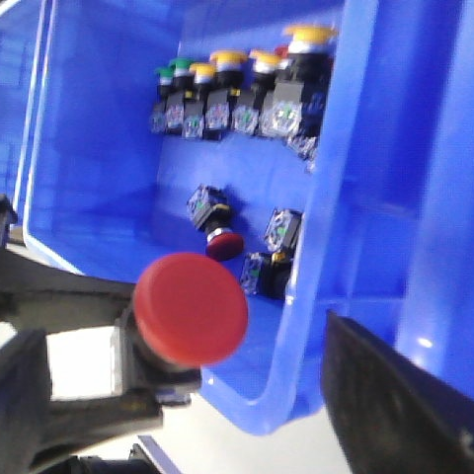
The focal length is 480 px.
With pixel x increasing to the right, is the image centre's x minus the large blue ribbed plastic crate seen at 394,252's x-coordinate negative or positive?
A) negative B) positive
A
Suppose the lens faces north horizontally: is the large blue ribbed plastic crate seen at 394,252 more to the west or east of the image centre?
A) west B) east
B
